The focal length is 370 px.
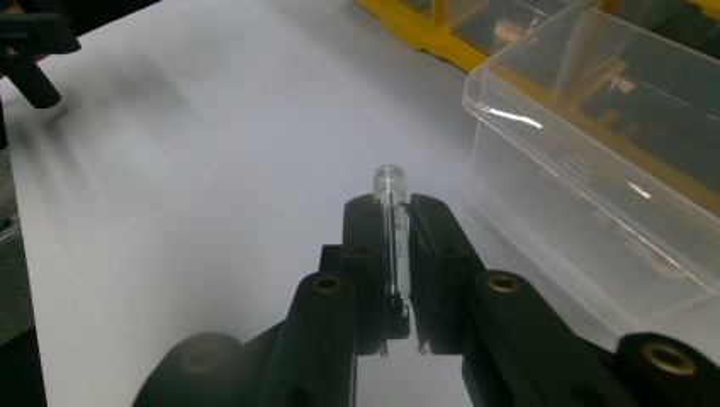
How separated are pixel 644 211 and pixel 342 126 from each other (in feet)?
0.695

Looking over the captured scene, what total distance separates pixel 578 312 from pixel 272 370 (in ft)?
0.646

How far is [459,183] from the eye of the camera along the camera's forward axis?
0.809 feet

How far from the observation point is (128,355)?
0.219 meters

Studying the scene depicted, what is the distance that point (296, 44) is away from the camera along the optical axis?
35.5 centimetres

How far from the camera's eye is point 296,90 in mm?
320

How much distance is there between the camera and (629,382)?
54 mm

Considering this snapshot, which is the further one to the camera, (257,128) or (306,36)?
(306,36)

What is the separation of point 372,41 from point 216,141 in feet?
0.552

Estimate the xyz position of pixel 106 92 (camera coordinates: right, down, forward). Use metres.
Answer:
(-0.247, -0.110, 0.358)

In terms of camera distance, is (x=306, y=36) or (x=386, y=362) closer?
(x=386, y=362)

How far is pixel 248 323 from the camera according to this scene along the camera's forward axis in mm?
218

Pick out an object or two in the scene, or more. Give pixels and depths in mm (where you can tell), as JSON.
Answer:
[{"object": "clear tube", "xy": [391, 223]}, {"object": "pulled-out drawer", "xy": [593, 160], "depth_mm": 124}]

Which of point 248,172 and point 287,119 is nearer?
point 248,172

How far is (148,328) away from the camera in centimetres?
22.6

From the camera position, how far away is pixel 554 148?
0.135 meters

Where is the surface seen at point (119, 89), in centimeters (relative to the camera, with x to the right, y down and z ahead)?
(-23.3, -11.3, 35.7)

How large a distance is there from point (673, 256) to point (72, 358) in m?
0.304
